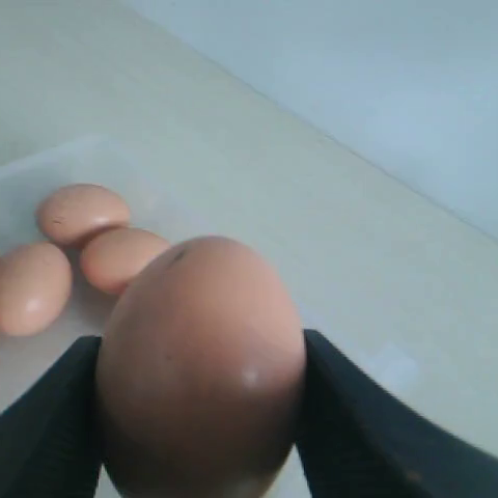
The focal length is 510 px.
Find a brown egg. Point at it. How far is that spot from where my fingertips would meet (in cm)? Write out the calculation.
Where the fingertips would meet: at (196, 371), depth ≈ 12.0 cm
Brown egg: at (202, 358), depth ≈ 9.0 cm
Ahead = object depth - fingertip depth = 9.0 - 12.0 = -3.0 cm
Right of the fingertips ≈ 0.1 cm
Down from the fingertips ≈ -1.1 cm
Distance = √(ahead² + right² + down²) = √((-3.0)² + 0.1² + (-1.1)²) = 3.2 cm
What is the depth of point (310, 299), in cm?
35.7
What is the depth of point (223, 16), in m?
0.52
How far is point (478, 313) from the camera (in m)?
0.38
